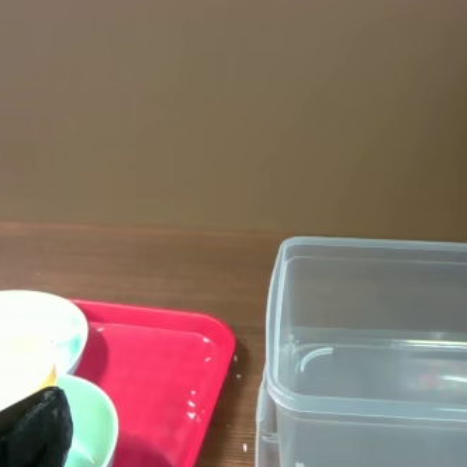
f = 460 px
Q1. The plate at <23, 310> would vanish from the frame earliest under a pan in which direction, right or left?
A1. Right.

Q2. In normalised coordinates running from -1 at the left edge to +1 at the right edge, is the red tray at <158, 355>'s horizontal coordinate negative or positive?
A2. Negative.

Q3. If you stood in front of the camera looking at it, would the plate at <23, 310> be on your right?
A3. Yes.

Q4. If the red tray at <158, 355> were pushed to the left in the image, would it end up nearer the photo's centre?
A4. No.

